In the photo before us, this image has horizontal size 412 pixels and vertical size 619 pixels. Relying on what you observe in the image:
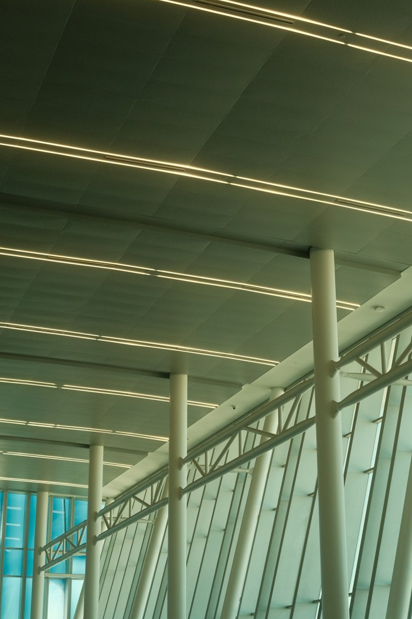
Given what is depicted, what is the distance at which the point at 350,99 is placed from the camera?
1281 cm

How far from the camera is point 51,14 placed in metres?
11.3

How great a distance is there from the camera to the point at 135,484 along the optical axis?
40.2 m

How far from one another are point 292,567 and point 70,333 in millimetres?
8427

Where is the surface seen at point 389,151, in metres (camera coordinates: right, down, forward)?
(2.84, -2.44, 13.99)

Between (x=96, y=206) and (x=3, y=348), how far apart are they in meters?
8.52

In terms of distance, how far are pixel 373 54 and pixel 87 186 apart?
543 centimetres

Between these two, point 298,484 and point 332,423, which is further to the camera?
point 298,484

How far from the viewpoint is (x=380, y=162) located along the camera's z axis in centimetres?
1431

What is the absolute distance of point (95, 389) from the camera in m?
26.2

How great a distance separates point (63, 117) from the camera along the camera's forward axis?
43.6ft

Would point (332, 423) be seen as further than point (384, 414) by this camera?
No

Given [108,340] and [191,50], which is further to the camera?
[108,340]

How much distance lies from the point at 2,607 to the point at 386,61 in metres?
36.0

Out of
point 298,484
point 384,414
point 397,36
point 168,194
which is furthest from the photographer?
point 298,484

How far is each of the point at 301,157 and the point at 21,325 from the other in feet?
32.0

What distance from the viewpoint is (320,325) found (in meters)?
17.1

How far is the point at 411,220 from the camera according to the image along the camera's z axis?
52.6 feet

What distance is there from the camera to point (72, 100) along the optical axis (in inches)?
508

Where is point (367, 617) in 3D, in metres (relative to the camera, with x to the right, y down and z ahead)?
(3.33, 6.35, 18.26)

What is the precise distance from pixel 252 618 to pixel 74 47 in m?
17.3

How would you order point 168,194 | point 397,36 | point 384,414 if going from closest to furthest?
point 397,36
point 168,194
point 384,414

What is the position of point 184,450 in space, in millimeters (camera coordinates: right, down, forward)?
(-573, 3833, 24192)
